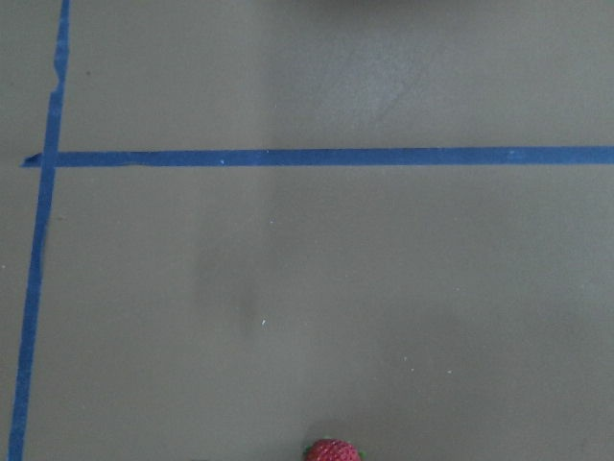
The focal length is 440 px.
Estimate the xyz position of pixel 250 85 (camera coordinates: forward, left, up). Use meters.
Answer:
(0.267, 0.035, 0.086)

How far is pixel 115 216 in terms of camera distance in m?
0.267

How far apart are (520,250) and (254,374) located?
0.159 metres

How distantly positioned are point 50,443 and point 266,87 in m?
0.241

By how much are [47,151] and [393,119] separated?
21.4cm

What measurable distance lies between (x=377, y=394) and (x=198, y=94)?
202 mm

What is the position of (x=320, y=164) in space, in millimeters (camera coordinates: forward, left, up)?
(256, -7, 37)

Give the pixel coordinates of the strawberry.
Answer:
[333, 449]

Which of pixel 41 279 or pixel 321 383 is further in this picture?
pixel 41 279

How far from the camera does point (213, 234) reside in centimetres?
25.8

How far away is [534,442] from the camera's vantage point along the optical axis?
22.3cm

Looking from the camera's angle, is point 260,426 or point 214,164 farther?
point 214,164

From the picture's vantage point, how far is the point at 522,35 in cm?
25.2

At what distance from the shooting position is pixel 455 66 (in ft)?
0.833

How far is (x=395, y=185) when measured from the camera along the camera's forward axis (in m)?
0.249

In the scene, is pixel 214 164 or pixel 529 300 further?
pixel 214 164

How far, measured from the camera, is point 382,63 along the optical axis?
25.9 cm

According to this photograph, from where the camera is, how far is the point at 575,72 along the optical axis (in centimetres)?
24.6
